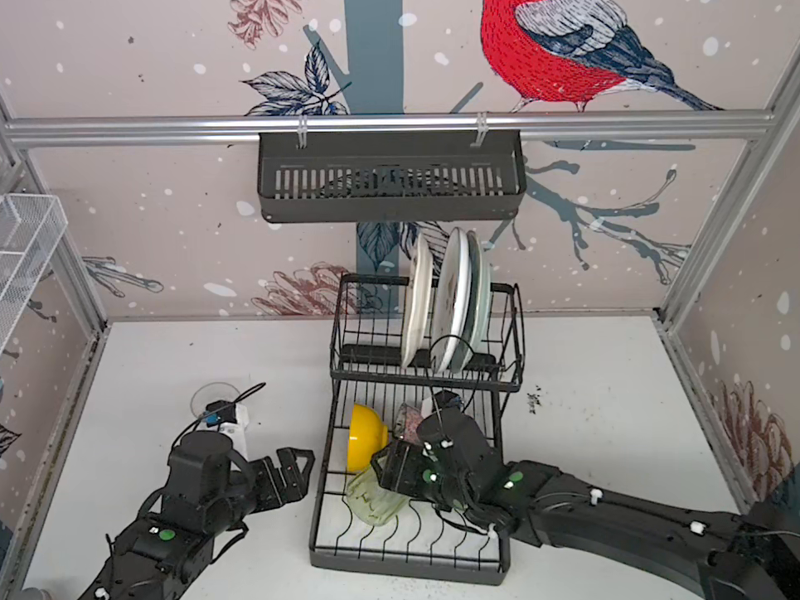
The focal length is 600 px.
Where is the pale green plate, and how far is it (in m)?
(480, 273), 0.754 m
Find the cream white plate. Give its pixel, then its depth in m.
(418, 300), 0.758 m
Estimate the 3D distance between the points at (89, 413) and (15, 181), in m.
0.408
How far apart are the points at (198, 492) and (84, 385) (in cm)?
69.1
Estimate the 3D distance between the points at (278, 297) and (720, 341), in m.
0.849
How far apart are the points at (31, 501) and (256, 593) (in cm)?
45.3
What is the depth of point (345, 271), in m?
1.201
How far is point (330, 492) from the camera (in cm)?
95.5
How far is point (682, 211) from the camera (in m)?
1.088
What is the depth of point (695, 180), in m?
1.042
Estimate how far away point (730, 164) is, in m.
1.016
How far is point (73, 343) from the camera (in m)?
1.229
